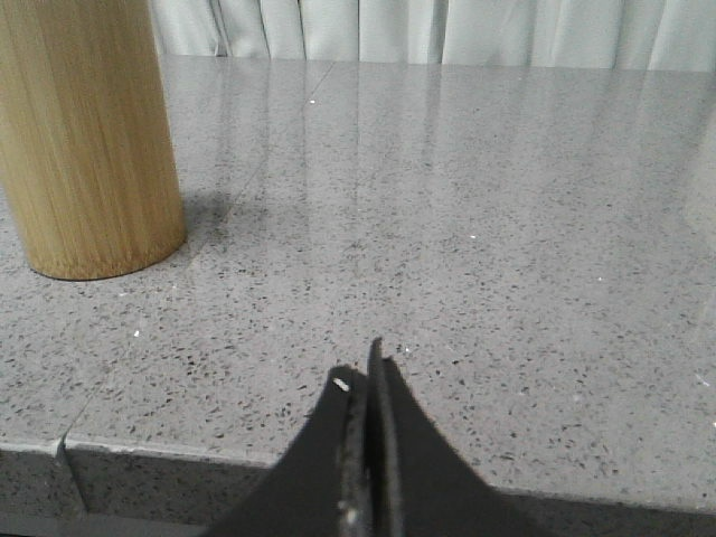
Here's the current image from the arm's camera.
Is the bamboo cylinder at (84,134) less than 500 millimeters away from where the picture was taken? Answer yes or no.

yes

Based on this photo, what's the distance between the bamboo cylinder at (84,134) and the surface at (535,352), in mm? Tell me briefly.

The distance from the bamboo cylinder at (84,134) to the surface at (535,352) is 211 millimeters.

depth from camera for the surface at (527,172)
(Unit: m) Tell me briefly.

The estimated depth of the surface at (527,172) from the camera is 0.397 meters.

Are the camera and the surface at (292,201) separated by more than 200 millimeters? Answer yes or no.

yes

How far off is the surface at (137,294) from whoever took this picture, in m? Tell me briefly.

The surface at (137,294) appears at a camera distance of 0.261 meters.

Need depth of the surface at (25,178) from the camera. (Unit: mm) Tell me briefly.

Relative to the camera, the surface at (25,178) sits at a depth of 245 millimeters.

